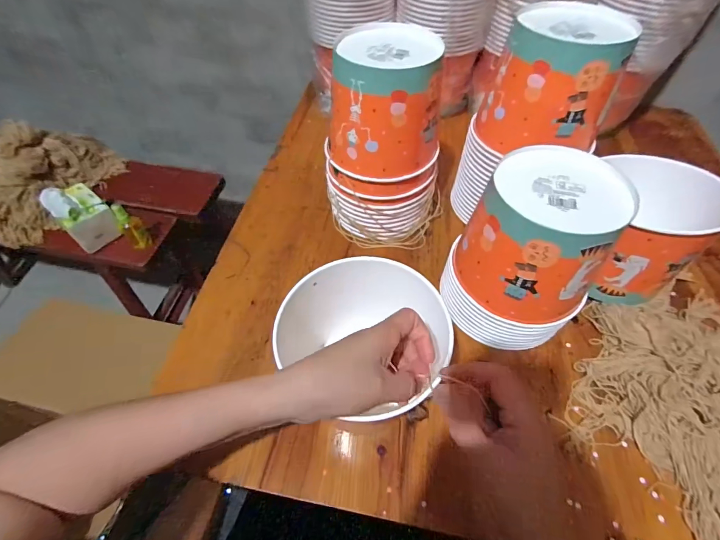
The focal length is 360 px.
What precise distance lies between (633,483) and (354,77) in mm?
530

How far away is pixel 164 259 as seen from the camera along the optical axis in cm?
92.6

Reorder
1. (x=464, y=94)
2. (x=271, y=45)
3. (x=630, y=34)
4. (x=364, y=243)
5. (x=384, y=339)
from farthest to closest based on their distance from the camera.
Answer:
(x=271, y=45) > (x=464, y=94) > (x=364, y=243) > (x=630, y=34) > (x=384, y=339)

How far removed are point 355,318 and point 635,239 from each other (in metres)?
0.326

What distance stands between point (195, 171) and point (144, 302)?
1.262 ft

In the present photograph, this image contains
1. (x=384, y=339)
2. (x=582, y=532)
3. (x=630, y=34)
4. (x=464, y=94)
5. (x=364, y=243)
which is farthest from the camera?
(x=464, y=94)

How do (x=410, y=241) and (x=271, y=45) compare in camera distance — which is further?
(x=271, y=45)

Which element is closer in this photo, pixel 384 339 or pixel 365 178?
pixel 384 339

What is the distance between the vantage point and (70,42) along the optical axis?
3.121 ft

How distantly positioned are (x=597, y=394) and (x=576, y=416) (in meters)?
0.040

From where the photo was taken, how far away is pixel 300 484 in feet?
1.233

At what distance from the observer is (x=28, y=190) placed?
0.867 m

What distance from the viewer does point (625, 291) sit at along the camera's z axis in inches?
17.92

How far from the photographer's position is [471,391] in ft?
1.426

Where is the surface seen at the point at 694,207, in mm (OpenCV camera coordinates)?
(395, -74, 432)

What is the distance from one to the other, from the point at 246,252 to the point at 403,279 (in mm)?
298

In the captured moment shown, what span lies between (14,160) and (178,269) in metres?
0.439

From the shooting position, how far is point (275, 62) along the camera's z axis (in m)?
0.953

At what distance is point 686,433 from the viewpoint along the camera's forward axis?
379 millimetres

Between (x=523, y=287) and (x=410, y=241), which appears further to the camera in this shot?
(x=410, y=241)

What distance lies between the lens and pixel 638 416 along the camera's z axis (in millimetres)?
396

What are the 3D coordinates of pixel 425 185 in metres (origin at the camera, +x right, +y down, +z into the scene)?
(0.096, -0.126, 0.536)

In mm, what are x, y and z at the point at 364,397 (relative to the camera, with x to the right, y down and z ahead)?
(3, 92, 256)
